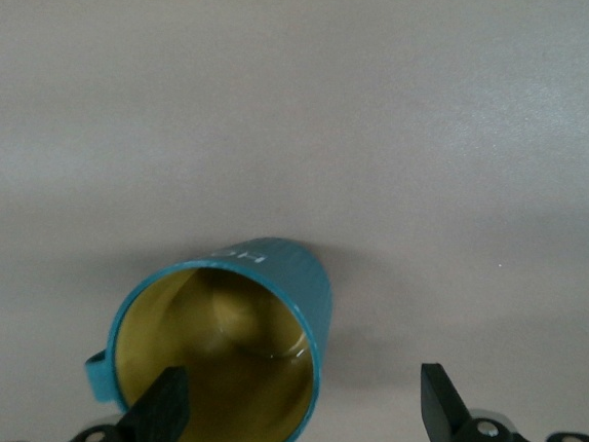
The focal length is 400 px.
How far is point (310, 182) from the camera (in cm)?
23.3
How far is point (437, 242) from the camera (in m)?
0.23
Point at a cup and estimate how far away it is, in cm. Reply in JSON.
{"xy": [238, 315], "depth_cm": 23.8}
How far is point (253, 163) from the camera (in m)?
0.23
